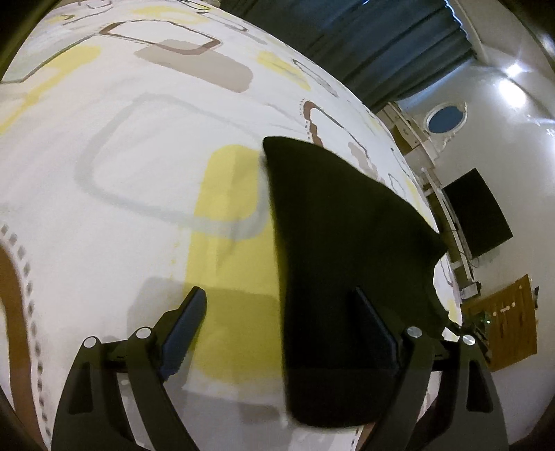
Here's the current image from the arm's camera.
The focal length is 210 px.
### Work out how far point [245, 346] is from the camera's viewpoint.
Looks like 0.120 meters.

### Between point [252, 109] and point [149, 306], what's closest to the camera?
Closer: point [149, 306]

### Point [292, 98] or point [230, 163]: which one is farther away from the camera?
Point [292, 98] is the farther one.

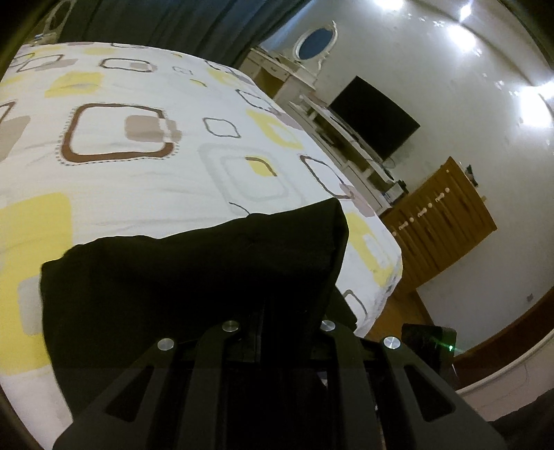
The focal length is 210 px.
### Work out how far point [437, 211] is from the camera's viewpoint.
Looks like 1.239 meters.

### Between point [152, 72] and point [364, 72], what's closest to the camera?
Closer: point [152, 72]

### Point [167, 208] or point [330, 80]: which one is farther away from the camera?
Point [330, 80] is the farther one.

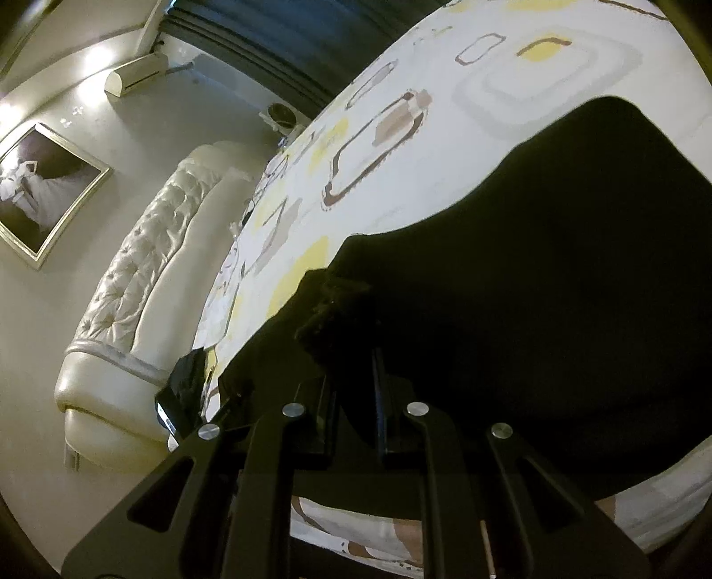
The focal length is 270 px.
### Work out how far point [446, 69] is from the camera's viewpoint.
Looks like 0.366 meters.

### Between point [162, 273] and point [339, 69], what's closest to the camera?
Closer: point [162, 273]

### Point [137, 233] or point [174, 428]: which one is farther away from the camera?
Point [137, 233] is the farther one.

